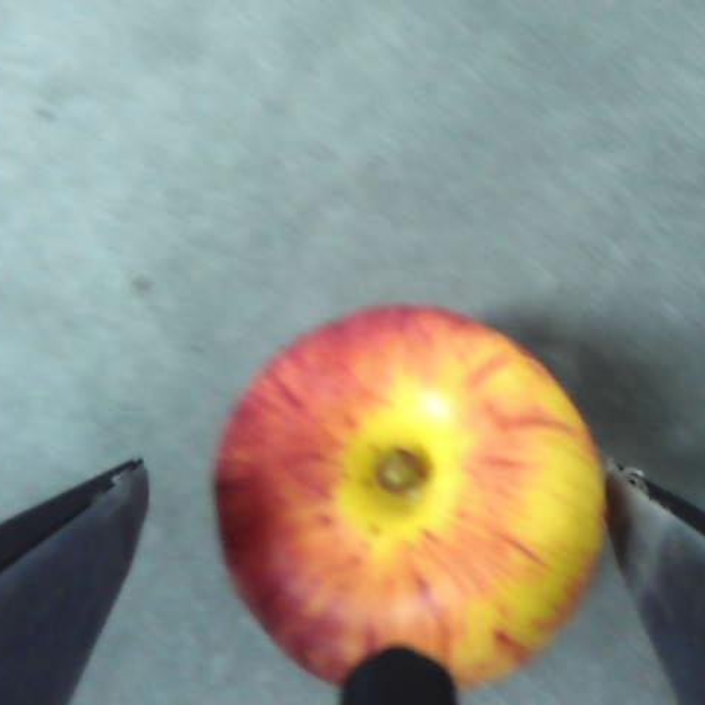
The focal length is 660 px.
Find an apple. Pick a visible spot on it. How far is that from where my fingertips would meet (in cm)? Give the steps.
Where the fingertips would meet: at (390, 478), depth ≈ 13.4 cm
Apple: at (410, 476), depth ≈ 10.3 cm
Forward = object depth - fingertip depth = 10.3 - 13.4 = -3.1 cm
Right of the fingertips ≈ 0.3 cm
Down from the fingertips ≈ -0.6 cm
Total distance = sqrt(forward^2 + right^2 + down^2) = sqrt((-3.1)^2 + 0.3^2 + (-0.6)^2) = 3.2 cm
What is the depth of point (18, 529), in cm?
9.0
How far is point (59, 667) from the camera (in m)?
0.10
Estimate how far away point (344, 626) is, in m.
0.10
